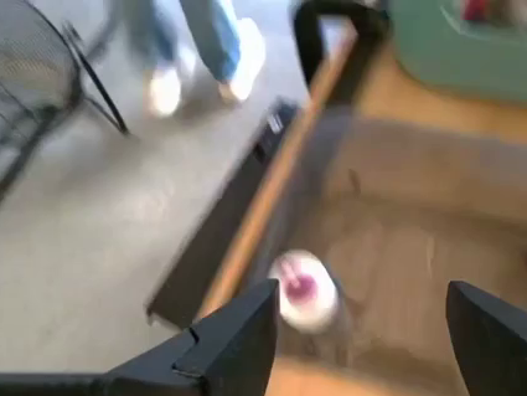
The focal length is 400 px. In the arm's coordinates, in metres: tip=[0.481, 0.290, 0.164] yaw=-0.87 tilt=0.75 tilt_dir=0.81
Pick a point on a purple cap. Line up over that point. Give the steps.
Purple cap: at (305, 288)
Spot straight below the gripper: (367, 352)
Offset right in the picture ≈ -0.024 m
Offset up in the picture ≈ 0.018 m
Picture right, in the arm's axes = (cos(yaw), sin(yaw)) = (cos(-0.87), sin(-0.87)) = (0.645, -0.764)
Picture up, in the arm's axes = (-sin(yaw), cos(yaw)) = (0.764, 0.645)
Move = offset right × picture right + offset up × picture up = -0.024 × (0.645, -0.764) + 0.018 × (0.764, 0.645) = (-0.002, 0.030) m
New position = tip + move = (0.481, 0.290) + (-0.002, 0.030) = (0.479, 0.320) m
Distance to move = √((-0.002)² + 0.030²) = 0.030 m
Lined up before the move (within 0.02 m)? 0.030 ≥ 0.02, so no
